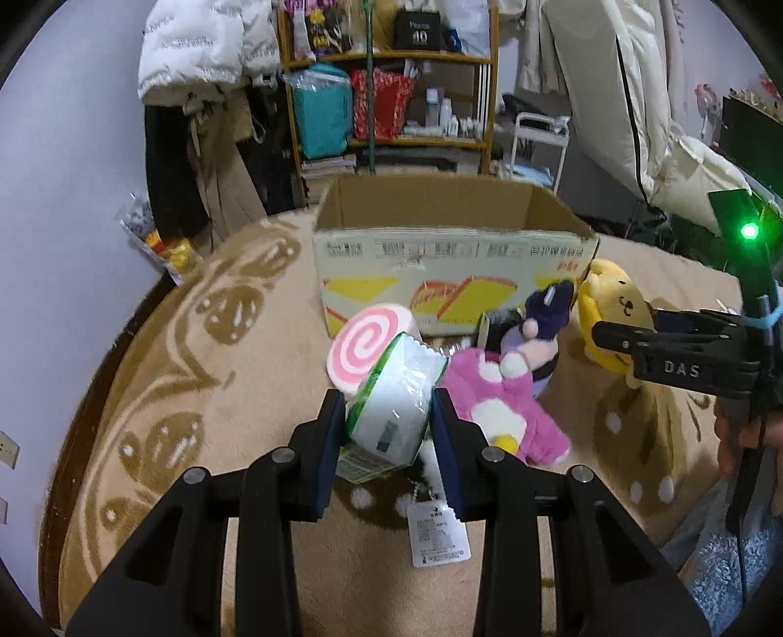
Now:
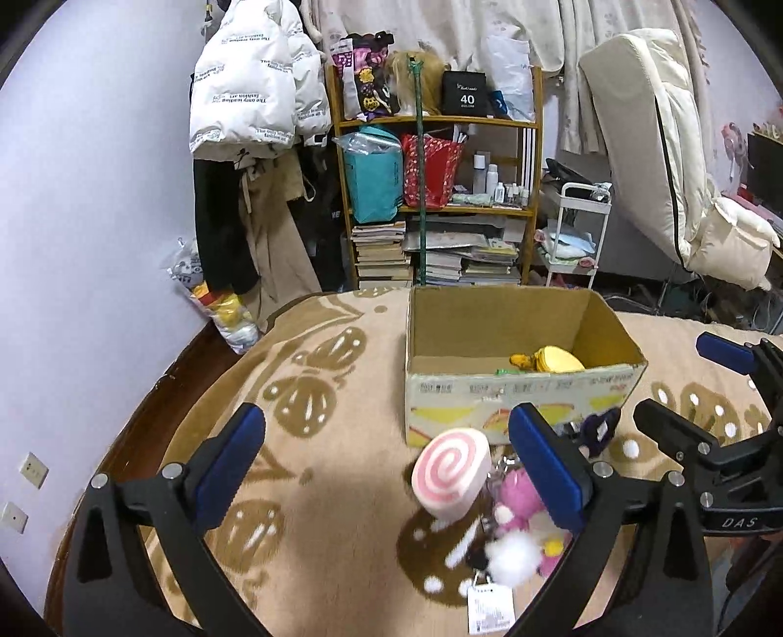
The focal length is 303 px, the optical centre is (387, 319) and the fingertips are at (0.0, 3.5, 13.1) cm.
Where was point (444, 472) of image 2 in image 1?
[361, 350]
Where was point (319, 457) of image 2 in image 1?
[243, 359]
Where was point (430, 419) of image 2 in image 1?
[347, 296]
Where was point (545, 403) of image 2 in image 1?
[479, 275]
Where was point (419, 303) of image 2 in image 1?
[342, 188]
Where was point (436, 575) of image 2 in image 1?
[365, 487]
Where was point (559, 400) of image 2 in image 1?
[495, 273]
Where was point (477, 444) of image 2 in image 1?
[400, 318]
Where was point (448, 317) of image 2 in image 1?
[374, 202]
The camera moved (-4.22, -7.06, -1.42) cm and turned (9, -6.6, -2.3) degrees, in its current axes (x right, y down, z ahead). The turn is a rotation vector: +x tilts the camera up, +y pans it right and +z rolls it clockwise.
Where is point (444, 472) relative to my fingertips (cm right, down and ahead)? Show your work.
Match in image 1: (361, 350)
Lens distortion: too large to triangulate
Depth ≈ 22.2 cm
Right of the camera ≈ 4.7 cm
Down from the camera ≈ 12.4 cm
Offset = (right, down, depth) − fingertips = (4.7, 12.4, 22.2) − (0.0, 3.5, 13.1) = (4.7, 8.9, 9.1) cm
Would closing now pinch that exact spot? no
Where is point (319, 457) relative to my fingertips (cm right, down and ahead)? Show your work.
Match in image 1: (243, 359)
Lens distortion: too large to triangulate
Depth ≈ 29.8 cm
Right of the camera ≈ -7.3 cm
Down from the camera ≈ 14.9 cm
Offset = (right, down, depth) − fingertips = (-7.3, 14.9, 29.8) − (0.0, 3.5, 13.1) = (-7.3, 11.4, 16.7) cm
Would closing now pinch that exact spot? no
